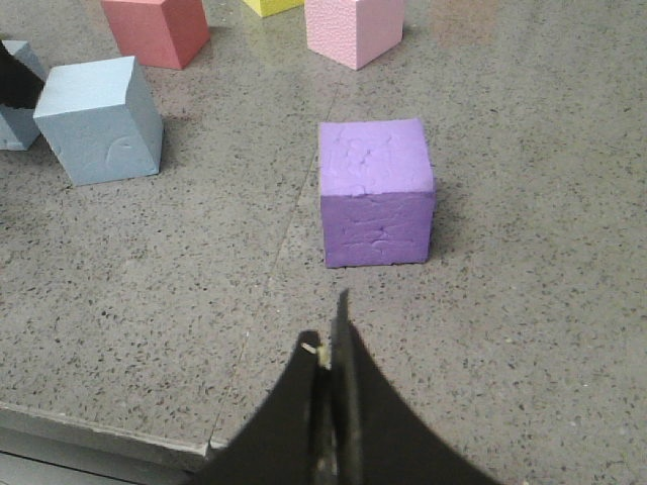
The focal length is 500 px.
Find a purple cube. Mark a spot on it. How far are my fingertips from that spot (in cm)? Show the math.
Where the fingertips would meet: at (332, 367), depth: about 11.7 cm
Purple cube: at (378, 189), depth: about 24.7 cm
Ahead = object depth - fingertip depth = 24.7 - 11.7 = 13.0 cm
Right of the fingertips: about 2.6 cm
Down from the fingertips: about -5.3 cm
Straight-line distance = sqrt(ahead^2 + right^2 + down^2) = sqrt(13.0^2 + 2.6^2 + (-5.3)^2) = 14.3 cm
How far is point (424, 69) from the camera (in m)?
0.422
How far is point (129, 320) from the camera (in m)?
0.277
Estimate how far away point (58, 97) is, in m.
0.323
